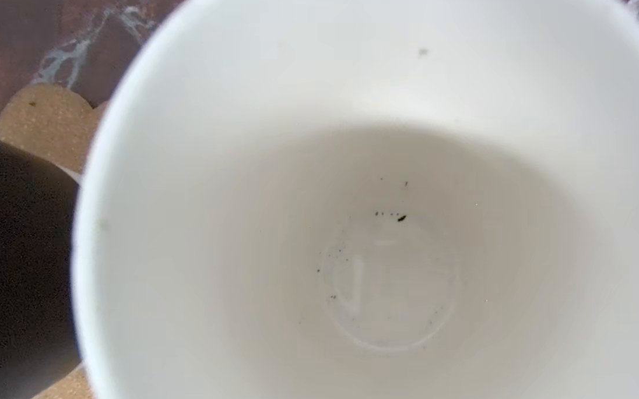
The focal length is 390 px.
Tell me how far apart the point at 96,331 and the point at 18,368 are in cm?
7.2

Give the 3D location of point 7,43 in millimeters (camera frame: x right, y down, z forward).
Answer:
(-129, -60, 195)

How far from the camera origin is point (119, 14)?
0.621ft

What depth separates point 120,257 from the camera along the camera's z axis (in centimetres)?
5.7

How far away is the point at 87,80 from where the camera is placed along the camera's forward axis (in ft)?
0.618

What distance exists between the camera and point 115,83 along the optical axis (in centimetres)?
18.6

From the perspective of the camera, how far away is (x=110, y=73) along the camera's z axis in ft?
0.613

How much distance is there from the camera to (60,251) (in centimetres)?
11.5

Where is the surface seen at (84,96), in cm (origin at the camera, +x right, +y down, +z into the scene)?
(-9.7, -3.9, 18.8)

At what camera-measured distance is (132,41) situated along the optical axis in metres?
0.187

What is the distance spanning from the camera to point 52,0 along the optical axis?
7.64 inches

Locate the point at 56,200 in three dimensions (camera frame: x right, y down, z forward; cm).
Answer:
(-7.2, 0.1, 12.2)

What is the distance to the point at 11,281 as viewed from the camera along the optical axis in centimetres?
9.8
